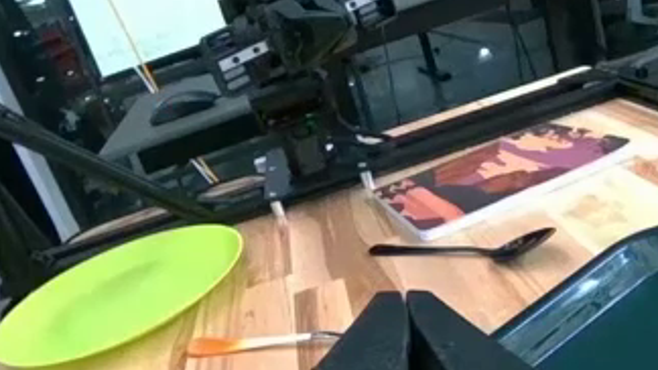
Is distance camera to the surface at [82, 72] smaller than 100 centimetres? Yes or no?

No.

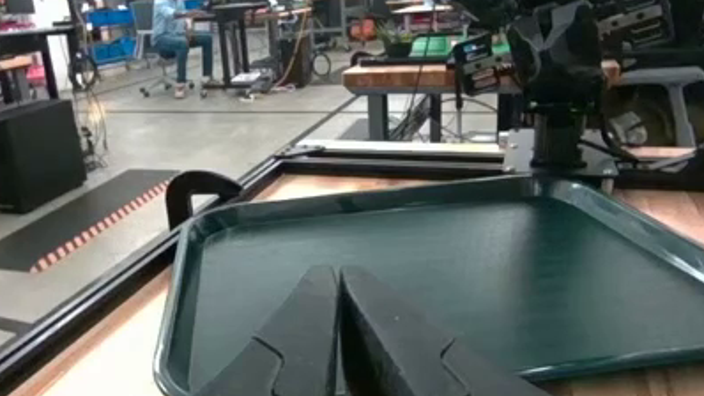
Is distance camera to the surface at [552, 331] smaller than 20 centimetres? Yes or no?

No.

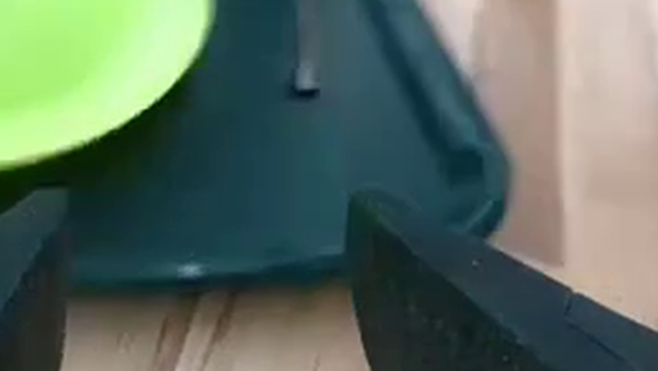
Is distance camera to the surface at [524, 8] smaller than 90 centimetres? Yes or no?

Yes.

